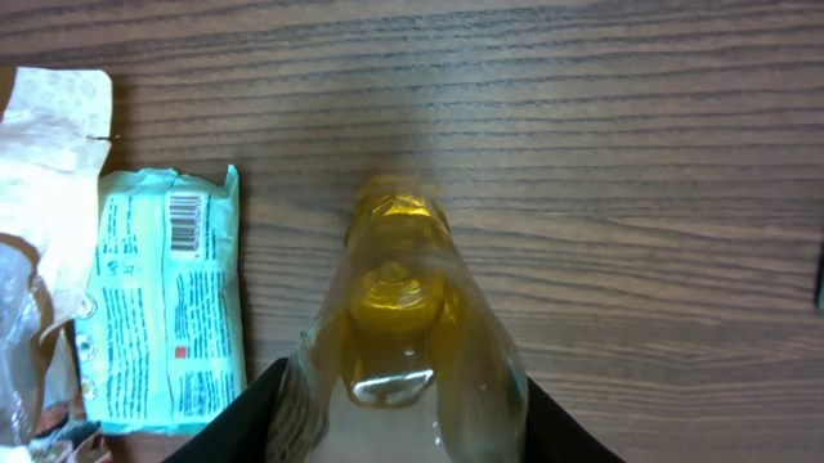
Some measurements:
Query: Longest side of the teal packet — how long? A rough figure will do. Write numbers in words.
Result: Twelve centimetres
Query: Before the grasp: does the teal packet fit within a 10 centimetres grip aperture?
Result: Yes
